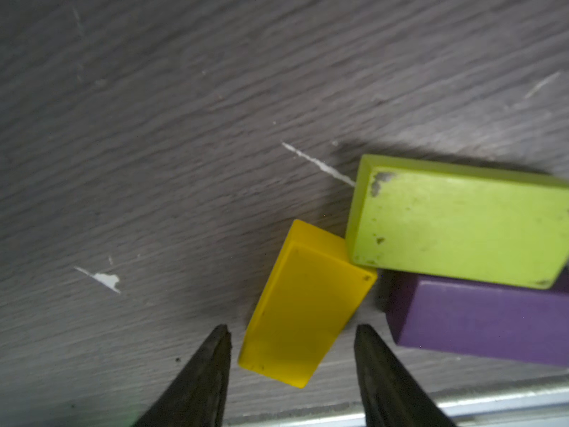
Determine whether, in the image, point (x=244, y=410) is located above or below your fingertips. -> Below.
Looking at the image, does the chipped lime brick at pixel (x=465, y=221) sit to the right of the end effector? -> Yes.
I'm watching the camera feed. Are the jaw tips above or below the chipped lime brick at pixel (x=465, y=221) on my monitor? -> Below.
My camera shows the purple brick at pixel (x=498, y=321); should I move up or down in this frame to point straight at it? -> Up.
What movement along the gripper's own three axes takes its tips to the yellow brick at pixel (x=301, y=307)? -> Right by 0.2 inches, up by 0.9 inches and back by 0.2 inches.
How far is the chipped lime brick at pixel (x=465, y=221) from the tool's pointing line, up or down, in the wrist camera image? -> Up by 2.2 inches.
